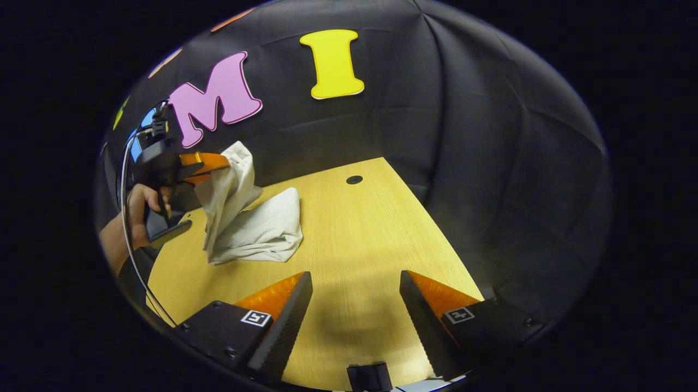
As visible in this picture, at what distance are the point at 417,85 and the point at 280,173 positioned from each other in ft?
2.048

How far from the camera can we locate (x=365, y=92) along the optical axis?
454 millimetres

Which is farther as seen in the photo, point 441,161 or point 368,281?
point 441,161

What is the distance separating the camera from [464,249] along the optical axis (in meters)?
0.665

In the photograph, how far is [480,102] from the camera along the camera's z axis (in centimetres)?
34.4

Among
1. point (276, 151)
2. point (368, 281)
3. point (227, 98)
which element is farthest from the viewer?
point (276, 151)

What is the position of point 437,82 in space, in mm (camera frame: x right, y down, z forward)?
(306, -469, 419)

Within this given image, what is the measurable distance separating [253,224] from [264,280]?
0.589ft

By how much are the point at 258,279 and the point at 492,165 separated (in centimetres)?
75.8

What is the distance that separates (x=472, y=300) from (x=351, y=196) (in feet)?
1.436

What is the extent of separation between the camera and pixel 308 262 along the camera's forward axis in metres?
0.335

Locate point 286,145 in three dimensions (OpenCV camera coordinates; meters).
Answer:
(-0.218, -0.216, 0.548)

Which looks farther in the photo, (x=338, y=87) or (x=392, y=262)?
(x=338, y=87)

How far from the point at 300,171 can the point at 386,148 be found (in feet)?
1.122

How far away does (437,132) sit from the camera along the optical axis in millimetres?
547

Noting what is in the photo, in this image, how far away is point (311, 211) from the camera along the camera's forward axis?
0.477 metres

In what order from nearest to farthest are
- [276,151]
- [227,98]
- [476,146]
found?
1. [227,98]
2. [476,146]
3. [276,151]

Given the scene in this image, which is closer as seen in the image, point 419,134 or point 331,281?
point 331,281

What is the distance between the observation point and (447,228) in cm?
69.3

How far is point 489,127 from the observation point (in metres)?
0.370

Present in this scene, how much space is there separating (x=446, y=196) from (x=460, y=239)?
0.255 m

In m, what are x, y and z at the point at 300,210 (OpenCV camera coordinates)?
(-0.142, 0.035, 0.490)

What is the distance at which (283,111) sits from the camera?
0.455 m
